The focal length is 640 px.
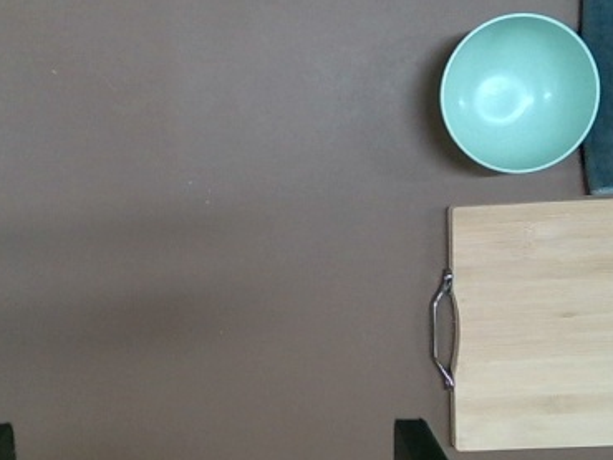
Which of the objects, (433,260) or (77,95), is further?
(433,260)

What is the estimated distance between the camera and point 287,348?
0.622 meters

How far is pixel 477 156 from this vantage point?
563 mm

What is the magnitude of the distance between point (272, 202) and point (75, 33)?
9.51 inches

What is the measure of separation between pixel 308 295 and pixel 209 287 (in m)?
0.095

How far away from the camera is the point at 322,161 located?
0.599 m

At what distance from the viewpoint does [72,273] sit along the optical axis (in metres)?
0.600

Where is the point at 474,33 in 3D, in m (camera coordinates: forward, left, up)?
(0.541, -0.140, 0.164)

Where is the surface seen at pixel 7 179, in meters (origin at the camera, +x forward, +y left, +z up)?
(0.584, 0.284, 0.048)

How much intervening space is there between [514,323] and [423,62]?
25.7 centimetres

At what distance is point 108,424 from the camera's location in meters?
0.624

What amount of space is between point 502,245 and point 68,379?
17.03 inches

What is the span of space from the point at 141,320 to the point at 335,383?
19.6 centimetres

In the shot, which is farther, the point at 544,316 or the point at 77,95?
the point at 544,316

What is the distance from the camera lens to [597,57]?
59.7 centimetres

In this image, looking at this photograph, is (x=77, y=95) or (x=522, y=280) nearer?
(x=77, y=95)

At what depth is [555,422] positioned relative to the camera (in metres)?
0.633

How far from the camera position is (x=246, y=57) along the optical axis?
0.581m

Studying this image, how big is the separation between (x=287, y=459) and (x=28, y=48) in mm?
465

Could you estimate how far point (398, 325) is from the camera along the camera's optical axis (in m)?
0.625

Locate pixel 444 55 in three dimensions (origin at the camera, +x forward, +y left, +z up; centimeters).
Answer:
(59.3, -12.6, 16.1)
